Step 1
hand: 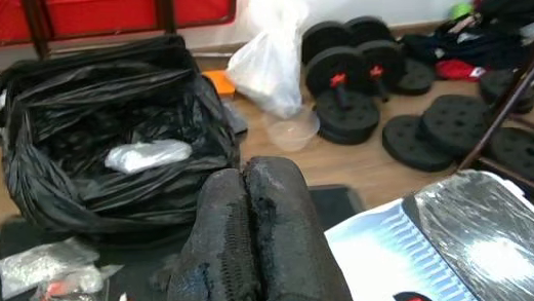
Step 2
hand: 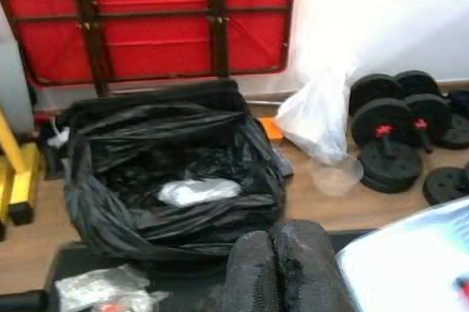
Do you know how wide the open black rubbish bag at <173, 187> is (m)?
0.50
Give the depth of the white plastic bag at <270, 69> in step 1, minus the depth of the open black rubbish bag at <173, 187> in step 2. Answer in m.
0.32
